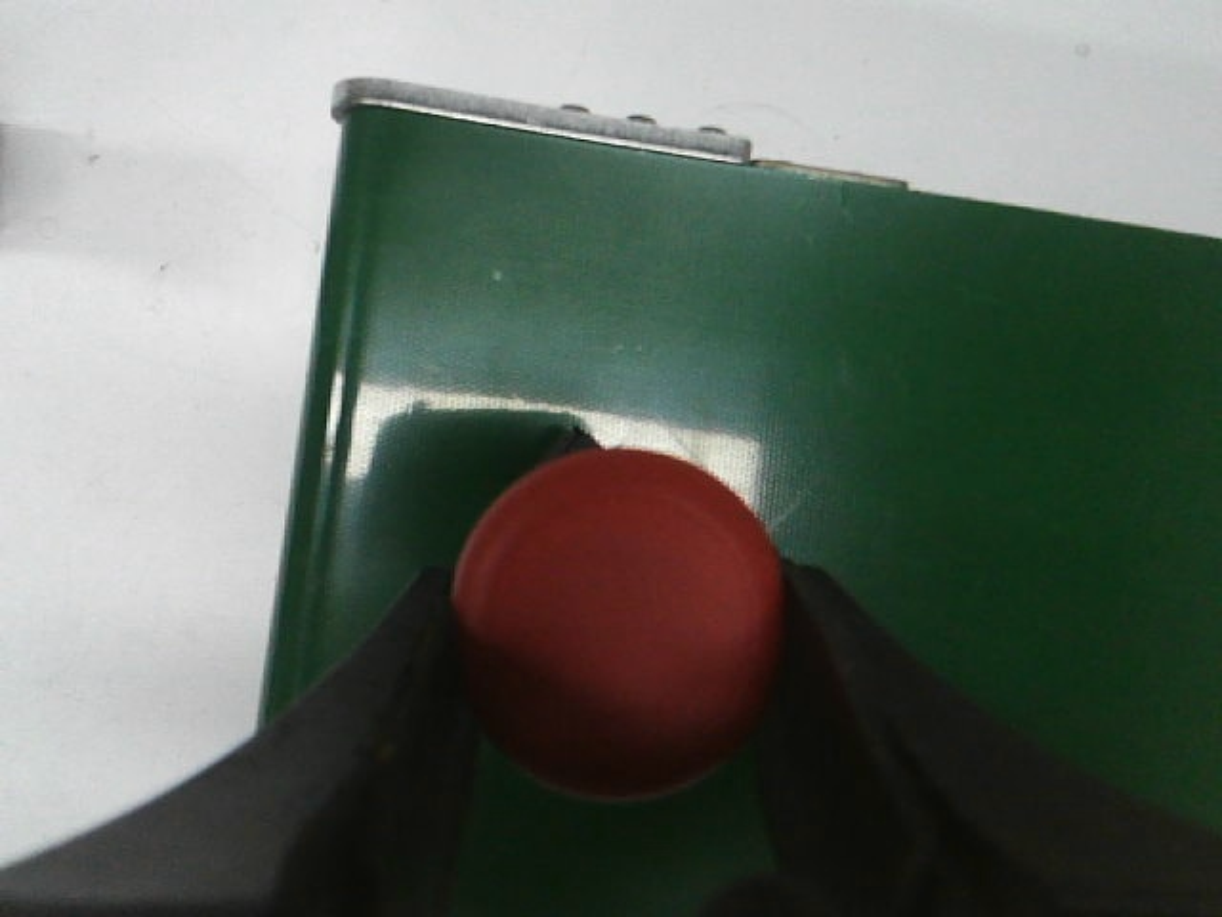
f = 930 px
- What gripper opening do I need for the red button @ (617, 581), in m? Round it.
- approximately 0.04 m
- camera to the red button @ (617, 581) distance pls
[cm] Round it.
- approximately 11 cm
